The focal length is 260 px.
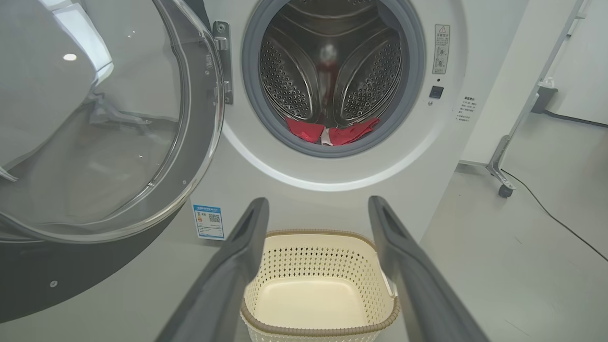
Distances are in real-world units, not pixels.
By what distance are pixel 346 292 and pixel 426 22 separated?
0.541 metres

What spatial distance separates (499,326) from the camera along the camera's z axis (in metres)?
0.538

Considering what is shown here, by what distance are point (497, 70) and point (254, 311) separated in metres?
0.611

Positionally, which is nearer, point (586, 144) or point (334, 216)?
point (334, 216)

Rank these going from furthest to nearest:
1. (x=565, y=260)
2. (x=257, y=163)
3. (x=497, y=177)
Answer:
(x=497, y=177), (x=565, y=260), (x=257, y=163)

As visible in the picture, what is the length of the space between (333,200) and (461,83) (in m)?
0.323

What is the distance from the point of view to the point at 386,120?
1.536ft

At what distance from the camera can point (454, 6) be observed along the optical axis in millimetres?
348

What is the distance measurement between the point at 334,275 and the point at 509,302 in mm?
434

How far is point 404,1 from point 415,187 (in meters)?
0.340

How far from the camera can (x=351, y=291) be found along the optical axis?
569 mm

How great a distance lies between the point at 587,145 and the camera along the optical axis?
1.729 meters

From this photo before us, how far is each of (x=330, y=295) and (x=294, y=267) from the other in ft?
0.324

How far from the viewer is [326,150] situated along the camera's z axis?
0.506 metres

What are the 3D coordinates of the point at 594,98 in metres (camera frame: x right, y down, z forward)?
(2.779, -0.685, 2.163)

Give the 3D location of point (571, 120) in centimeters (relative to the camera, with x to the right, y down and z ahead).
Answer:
(267.3, -50.1, 230.9)

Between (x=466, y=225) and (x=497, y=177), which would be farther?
(x=497, y=177)

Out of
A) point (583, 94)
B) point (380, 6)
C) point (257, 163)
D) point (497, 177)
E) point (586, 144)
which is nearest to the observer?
point (380, 6)

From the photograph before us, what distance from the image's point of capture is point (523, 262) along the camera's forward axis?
70.8cm

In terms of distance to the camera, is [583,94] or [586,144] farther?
[583,94]

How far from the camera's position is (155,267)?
1.922ft

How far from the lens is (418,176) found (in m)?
0.505

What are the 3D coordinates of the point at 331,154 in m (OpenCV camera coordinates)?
(0.056, -0.033, 0.507)
